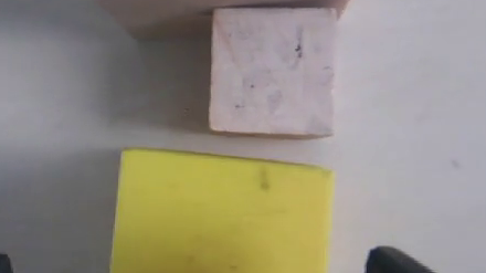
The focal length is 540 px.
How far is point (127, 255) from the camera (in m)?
0.157
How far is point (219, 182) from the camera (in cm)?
15.3
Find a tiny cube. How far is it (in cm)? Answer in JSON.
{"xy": [271, 54], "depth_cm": 17.2}
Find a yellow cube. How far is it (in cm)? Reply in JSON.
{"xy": [222, 237], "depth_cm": 15.3}
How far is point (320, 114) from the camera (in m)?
0.170
